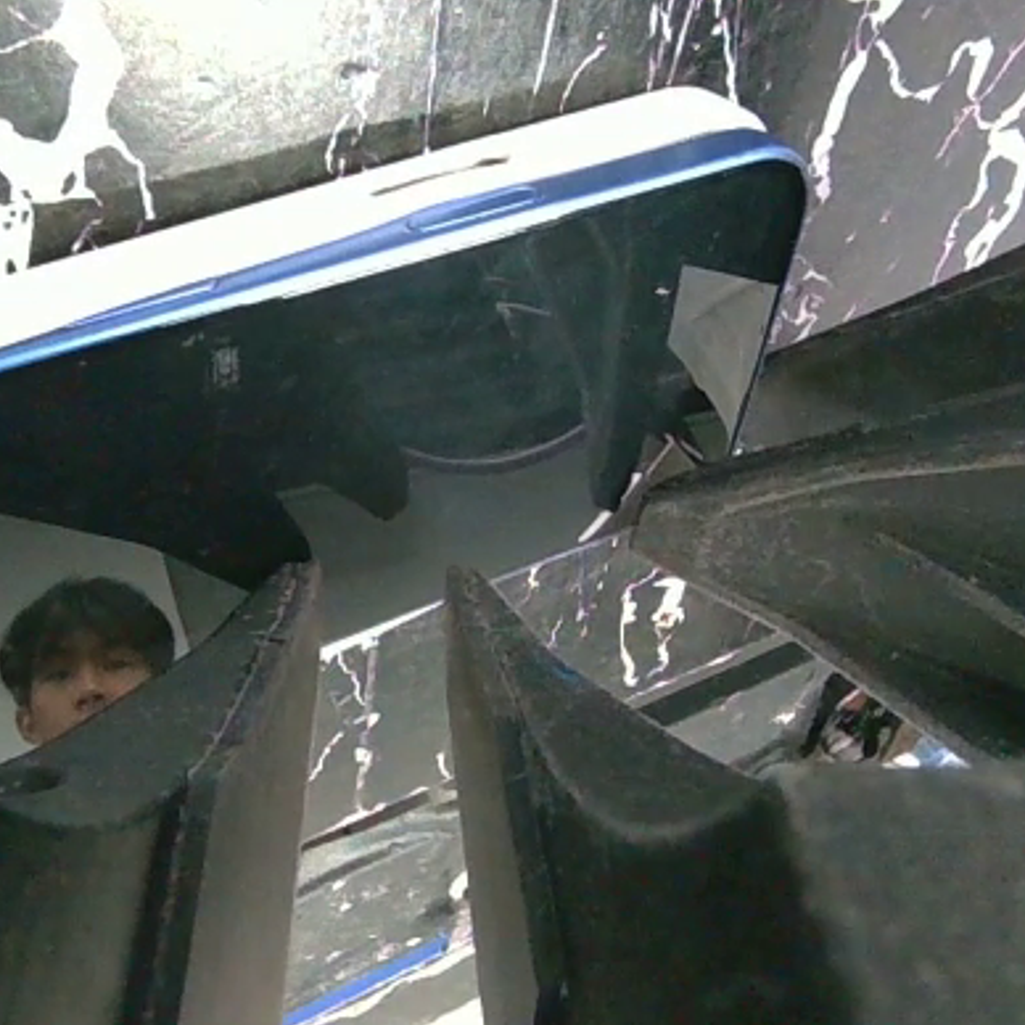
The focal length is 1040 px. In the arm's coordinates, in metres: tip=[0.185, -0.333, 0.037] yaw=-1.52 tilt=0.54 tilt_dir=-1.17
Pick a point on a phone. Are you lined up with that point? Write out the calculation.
Phone: pixel (405, 371)
Where the gripper would land: (351, 553)
Offset right in the picture ≈ 0.007 m
Offset up in the picture ≈ 0.033 m
Picture right, in the arm's axes = (cos(yaw), sin(yaw)) = (cos(-1.52), sin(-1.52)) = (0.051, -0.999)
Picture up, in the arm's axes = (-sin(yaw), cos(yaw)) = (0.999, 0.051)
Move = offset right × picture right + offset up × picture up = 0.007 × (0.051, -0.999) + 0.033 × (0.999, 0.051) = (0.033, -0.005) m
Target = tip + move = (0.185, -0.333) + (0.033, -0.005) = (0.218, -0.338) m
Distance to move = √(0.033² + (-0.005)²) = 0.033 m
Lined up (within 0.02 m)? 0.033 ≥ 0.02, so no
